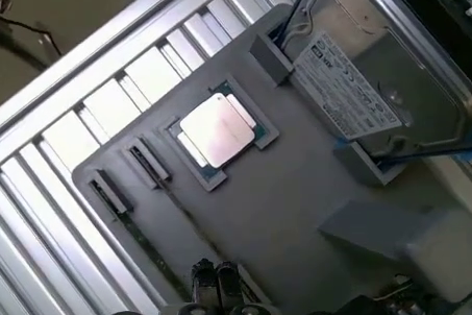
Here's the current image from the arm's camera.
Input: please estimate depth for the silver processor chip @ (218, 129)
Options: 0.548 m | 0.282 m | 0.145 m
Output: 0.282 m
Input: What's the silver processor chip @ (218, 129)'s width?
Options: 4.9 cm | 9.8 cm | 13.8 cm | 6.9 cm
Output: 4.9 cm
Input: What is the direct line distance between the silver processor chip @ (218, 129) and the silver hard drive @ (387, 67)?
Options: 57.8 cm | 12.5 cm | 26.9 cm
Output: 12.5 cm
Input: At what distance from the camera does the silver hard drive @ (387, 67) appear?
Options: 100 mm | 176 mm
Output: 176 mm
